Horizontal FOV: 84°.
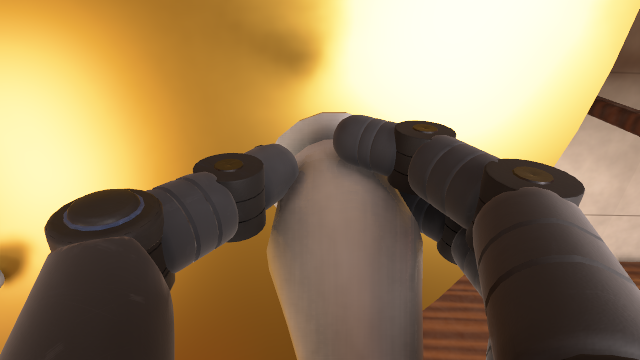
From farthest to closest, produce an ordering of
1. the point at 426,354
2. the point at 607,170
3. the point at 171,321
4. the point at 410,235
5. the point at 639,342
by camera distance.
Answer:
1. the point at 607,170
2. the point at 426,354
3. the point at 410,235
4. the point at 171,321
5. the point at 639,342

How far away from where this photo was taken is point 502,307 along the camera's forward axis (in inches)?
2.40

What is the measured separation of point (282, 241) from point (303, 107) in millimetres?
285

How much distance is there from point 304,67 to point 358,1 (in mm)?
81

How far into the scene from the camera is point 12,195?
16.73 inches

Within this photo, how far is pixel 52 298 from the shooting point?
6.5cm

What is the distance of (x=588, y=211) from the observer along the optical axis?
55.16 inches

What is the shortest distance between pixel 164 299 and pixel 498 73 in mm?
399

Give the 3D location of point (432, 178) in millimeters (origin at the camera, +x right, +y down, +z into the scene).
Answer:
(35, 0, 109)

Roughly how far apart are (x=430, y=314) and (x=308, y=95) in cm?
107.6

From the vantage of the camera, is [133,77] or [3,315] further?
[3,315]

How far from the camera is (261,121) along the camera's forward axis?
392 mm

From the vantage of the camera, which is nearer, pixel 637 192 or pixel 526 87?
pixel 526 87

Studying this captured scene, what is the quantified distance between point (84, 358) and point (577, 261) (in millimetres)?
82

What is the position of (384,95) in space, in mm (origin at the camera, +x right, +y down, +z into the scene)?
(70, -92, 383)

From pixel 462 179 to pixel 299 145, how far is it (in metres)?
0.094

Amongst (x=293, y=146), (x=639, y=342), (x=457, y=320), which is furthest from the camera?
(x=457, y=320)

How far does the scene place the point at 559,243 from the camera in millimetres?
64

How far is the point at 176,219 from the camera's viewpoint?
3.90 inches

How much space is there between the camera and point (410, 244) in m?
0.116

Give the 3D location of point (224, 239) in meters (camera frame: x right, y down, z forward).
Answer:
(-0.031, 0.019, 0.115)

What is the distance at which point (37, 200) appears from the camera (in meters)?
0.429
